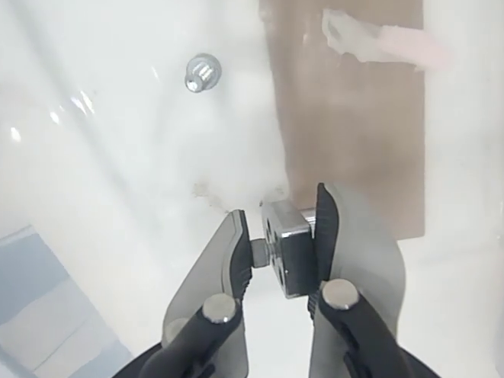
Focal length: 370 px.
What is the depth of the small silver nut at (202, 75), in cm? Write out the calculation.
True size ~ 1.4 cm
Edge pixels: (202, 53), (202, 91)
Size in pixels = 91 - 53 = 38 px
Distance = focal length * true size / size in pixels = 370 * 1.4 / 38 = 13.6 cm
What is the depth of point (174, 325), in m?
0.085
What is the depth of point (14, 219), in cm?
17.4
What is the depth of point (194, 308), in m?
0.091
